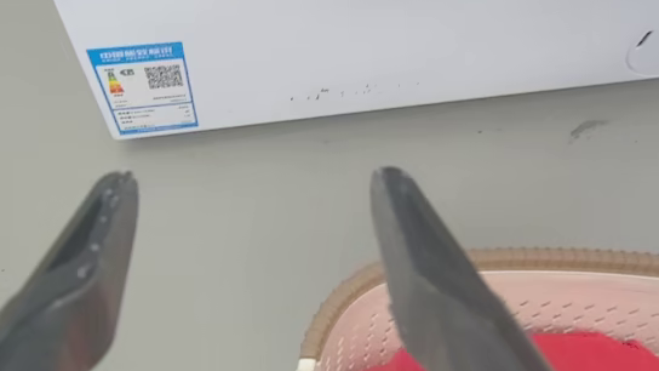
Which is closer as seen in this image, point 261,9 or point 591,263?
point 591,263

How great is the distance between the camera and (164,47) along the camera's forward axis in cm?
41.0

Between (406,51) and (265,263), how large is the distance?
0.205 meters

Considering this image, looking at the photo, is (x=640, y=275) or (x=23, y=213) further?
(x=23, y=213)

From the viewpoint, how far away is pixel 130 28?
386 mm

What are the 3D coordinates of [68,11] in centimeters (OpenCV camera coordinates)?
(-17.0, -11.3, 36.3)

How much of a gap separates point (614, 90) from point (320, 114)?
292 mm

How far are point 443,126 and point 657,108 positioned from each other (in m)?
0.205

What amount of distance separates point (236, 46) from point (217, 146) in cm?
14.2

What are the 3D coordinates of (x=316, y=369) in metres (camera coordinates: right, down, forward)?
(-0.007, 0.088, 0.291)

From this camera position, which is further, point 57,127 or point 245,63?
point 57,127

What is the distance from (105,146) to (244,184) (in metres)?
0.140

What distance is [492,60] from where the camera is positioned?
49.8 centimetres

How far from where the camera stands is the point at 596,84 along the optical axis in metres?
0.560

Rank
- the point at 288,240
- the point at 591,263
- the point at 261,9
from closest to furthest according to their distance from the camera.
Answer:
1. the point at 591,263
2. the point at 261,9
3. the point at 288,240

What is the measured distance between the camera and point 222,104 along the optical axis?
0.486 meters

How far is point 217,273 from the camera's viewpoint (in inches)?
19.06

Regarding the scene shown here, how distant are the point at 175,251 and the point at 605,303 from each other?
1.041ft

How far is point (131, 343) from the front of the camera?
45.3 cm

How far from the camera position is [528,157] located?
1.814ft

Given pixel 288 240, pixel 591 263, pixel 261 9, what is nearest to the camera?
pixel 591 263

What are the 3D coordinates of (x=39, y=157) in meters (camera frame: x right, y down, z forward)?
(-0.275, -0.027, 0.535)

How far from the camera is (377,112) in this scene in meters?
0.570
